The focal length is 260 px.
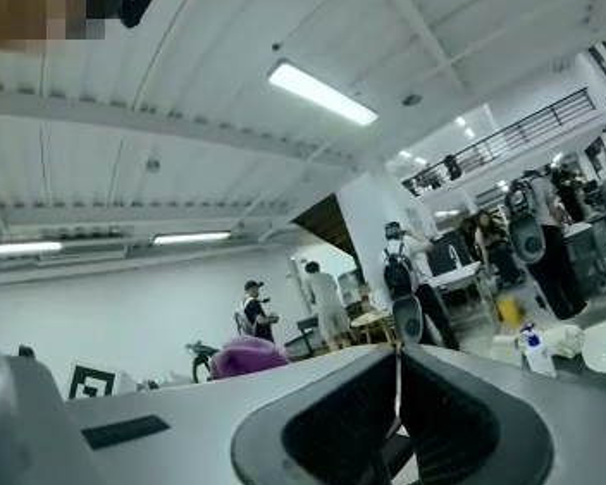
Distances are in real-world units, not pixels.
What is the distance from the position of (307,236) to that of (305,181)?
1.490 metres

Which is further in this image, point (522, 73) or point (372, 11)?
point (522, 73)

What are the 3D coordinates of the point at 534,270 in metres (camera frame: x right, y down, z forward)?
(2.057, 0.318, 1.743)

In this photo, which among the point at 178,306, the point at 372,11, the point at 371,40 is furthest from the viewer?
the point at 178,306

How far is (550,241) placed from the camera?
4.965ft

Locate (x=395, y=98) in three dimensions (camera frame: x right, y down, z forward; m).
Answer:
(0.934, -1.606, 2.498)

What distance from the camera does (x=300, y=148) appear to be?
10.136 ft

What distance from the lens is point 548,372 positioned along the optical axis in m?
0.405

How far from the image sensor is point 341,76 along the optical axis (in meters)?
2.069

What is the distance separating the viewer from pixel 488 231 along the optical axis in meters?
2.856

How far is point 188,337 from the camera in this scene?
14.633ft

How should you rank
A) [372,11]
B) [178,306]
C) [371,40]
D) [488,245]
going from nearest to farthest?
1. [372,11]
2. [371,40]
3. [488,245]
4. [178,306]

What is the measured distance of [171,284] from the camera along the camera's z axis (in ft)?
15.003

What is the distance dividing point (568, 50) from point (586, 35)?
0.302 meters

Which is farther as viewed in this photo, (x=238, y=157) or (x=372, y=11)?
(x=238, y=157)

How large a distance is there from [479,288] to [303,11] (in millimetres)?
3116

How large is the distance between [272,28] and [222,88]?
2.132ft

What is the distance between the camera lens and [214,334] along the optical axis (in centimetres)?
470.2

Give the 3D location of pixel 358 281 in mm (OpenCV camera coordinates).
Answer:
(1059, 770, 5022)

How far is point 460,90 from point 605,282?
2.781m

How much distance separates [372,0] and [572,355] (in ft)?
7.285

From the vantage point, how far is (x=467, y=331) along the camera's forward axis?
2.678m
